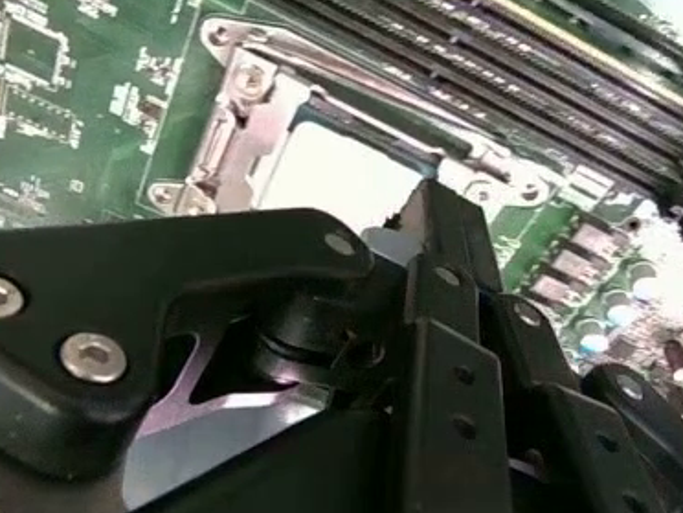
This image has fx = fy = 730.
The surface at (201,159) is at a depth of 0.21 metres.
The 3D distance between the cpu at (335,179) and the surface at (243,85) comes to 0.04 metres.
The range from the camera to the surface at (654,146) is 0.19 metres.
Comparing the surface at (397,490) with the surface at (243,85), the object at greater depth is the surface at (243,85).
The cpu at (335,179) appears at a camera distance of 0.21 metres.
